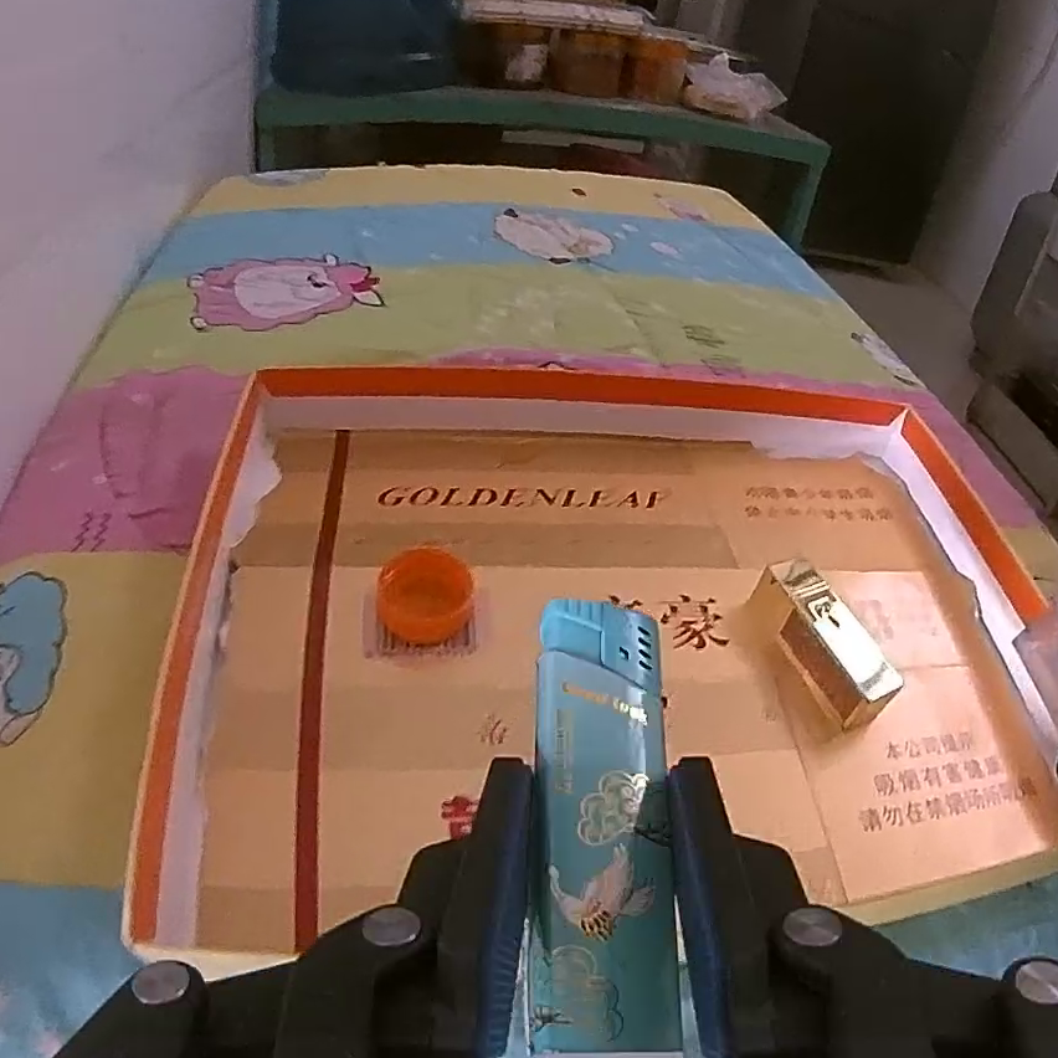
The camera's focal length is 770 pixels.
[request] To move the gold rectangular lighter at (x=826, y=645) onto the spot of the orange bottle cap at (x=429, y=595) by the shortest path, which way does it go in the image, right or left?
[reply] left
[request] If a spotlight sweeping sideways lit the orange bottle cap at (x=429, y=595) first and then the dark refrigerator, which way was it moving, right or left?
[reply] right
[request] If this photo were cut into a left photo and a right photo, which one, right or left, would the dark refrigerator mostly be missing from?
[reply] left
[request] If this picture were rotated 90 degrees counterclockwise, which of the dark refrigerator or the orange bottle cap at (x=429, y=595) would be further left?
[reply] the dark refrigerator
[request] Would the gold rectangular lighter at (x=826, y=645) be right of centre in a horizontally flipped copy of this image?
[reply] no
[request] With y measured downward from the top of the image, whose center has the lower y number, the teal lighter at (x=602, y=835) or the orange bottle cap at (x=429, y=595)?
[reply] the orange bottle cap
